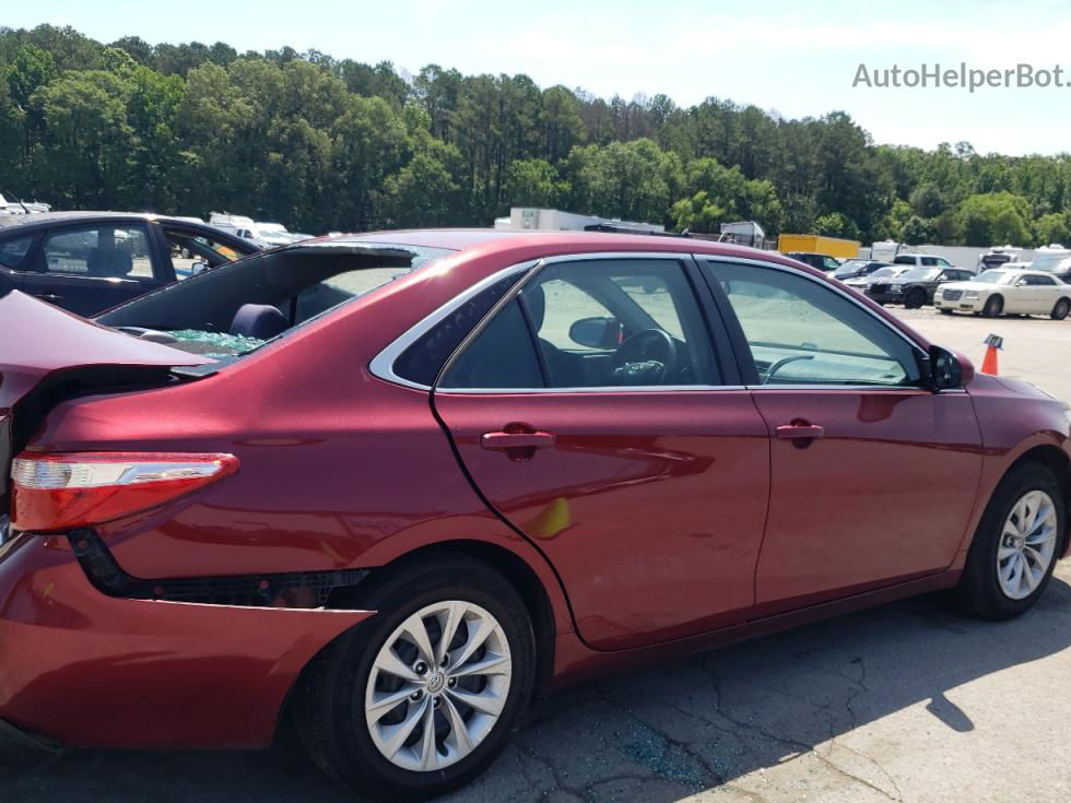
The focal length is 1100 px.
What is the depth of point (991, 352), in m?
6.883
